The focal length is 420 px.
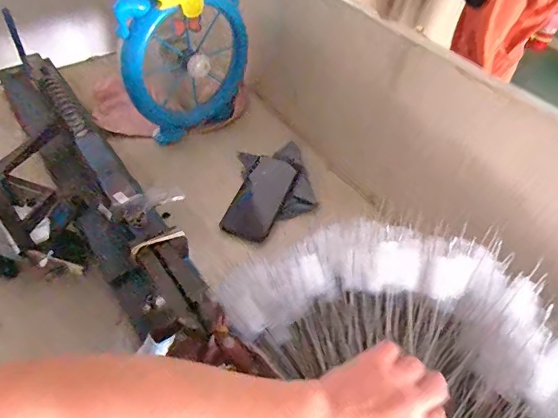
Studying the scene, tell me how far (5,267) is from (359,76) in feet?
2.286

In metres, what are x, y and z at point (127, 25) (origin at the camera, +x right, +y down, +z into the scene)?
(-0.219, -0.264, 0.594)

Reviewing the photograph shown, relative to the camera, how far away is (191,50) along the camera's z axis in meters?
0.696

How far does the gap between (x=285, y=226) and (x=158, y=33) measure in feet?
1.158

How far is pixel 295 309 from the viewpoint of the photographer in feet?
1.537

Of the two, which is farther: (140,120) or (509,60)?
(509,60)

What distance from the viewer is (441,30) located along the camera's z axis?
2098 mm

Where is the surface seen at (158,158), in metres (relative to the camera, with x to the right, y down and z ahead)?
(-0.231, -0.098, 0.799)

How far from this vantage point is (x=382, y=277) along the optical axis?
0.434m

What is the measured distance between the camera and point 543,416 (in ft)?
1.334

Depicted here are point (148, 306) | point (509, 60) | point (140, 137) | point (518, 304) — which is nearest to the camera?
point (148, 306)

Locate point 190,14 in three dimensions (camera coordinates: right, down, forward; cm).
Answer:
(-13.2, -28.9, 61.9)

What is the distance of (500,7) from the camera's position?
4.821 ft

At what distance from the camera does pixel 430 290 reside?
1.404 feet

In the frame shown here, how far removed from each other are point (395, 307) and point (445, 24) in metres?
2.045

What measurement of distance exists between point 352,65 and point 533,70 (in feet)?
6.387

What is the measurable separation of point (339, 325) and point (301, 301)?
0.155 ft

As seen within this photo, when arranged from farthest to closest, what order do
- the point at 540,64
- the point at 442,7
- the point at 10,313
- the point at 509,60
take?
the point at 540,64 → the point at 442,7 → the point at 509,60 → the point at 10,313

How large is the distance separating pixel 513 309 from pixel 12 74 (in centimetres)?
93.6

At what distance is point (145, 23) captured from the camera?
1.998 feet

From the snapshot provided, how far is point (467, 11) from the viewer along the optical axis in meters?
1.631

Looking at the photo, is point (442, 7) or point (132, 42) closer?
point (132, 42)

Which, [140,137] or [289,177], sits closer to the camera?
[289,177]
